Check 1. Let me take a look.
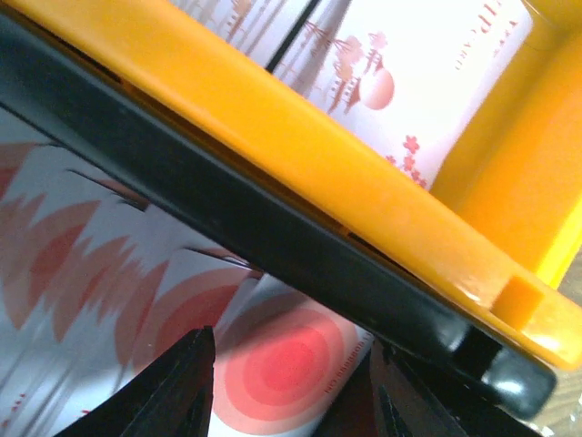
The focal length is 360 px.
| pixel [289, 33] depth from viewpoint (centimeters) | 10.3 |
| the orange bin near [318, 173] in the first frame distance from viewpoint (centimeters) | 5.1 |
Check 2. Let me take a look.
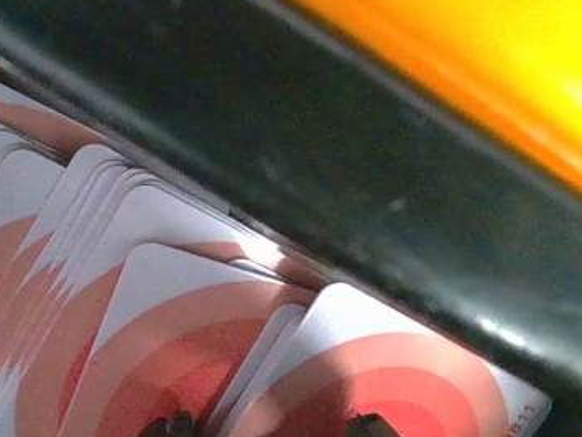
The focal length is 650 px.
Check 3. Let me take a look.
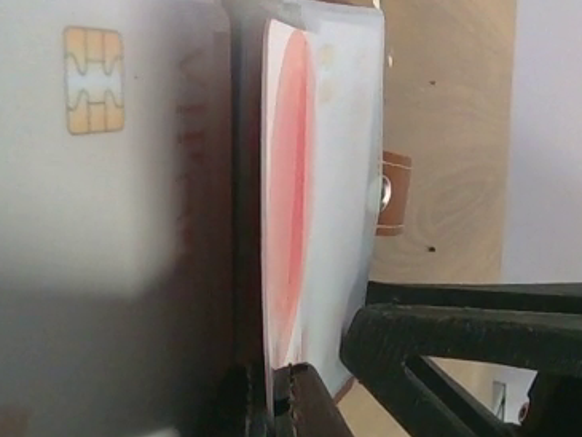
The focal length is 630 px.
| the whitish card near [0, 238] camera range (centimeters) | 6.4 |
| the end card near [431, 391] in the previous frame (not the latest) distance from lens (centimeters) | 10.1 |
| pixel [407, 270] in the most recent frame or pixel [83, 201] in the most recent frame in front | pixel [83, 201] in the most recent frame |
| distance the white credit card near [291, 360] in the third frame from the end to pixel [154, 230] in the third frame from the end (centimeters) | 6.0 |
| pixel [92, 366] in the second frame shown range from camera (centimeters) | 9.3 |
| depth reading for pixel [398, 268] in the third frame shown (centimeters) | 22.6 |
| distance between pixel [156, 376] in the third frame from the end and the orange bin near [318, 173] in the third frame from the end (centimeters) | 4.9 |
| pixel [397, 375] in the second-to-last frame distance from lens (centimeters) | 9.9 |
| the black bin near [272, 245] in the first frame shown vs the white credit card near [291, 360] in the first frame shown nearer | black bin |
